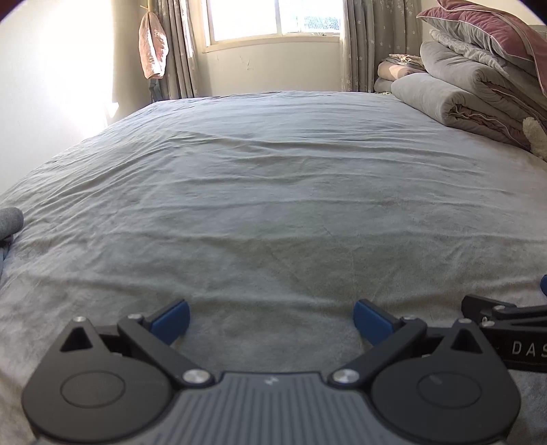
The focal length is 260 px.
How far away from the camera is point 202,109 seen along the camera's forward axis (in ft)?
2.992

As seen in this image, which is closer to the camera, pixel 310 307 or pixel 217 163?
pixel 310 307

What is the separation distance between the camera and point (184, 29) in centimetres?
165.2

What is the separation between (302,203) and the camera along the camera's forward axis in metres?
0.238

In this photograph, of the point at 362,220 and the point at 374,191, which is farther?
the point at 374,191

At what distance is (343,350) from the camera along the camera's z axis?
12.1 centimetres

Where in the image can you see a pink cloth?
(154, 51)

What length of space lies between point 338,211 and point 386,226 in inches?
1.82

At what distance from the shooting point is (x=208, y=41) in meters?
1.872

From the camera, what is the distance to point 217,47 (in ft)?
6.200

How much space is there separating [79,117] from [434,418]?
2.135m

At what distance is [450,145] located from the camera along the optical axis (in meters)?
0.403

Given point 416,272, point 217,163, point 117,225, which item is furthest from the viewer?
point 217,163

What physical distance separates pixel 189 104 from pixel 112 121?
3.784 ft

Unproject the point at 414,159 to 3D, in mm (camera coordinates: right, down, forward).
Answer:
(217, -124, 331)

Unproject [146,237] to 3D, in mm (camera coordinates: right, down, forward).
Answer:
(-112, -4, 209)

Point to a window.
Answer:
(273,17)

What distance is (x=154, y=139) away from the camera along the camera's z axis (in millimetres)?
546

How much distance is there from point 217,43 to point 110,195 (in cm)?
247.1

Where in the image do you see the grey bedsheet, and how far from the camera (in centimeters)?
(273, 191), 26.4 centimeters
